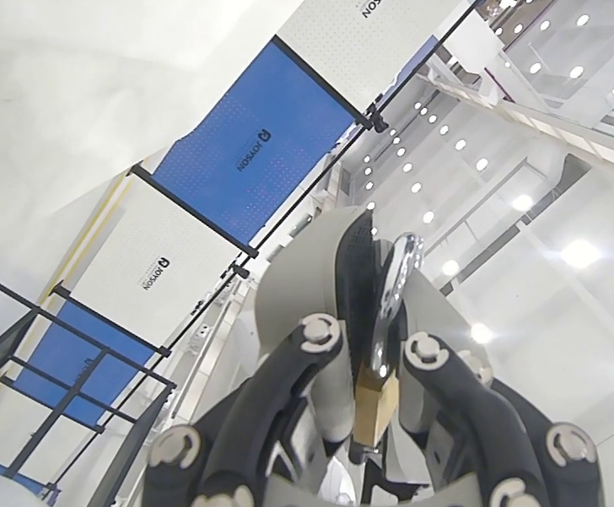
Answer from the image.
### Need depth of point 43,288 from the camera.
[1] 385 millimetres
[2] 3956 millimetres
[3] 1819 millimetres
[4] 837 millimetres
[2] 3956 millimetres

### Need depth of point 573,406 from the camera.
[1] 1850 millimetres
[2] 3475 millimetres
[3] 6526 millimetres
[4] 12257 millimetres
[3] 6526 millimetres

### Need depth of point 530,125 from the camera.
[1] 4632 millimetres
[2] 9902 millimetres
[2] 9902 millimetres

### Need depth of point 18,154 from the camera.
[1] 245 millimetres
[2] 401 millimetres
[1] 245 millimetres

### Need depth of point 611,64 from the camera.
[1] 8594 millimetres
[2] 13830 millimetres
[1] 8594 millimetres

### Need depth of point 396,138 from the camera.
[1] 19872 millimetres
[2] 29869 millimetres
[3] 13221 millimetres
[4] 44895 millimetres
[3] 13221 millimetres

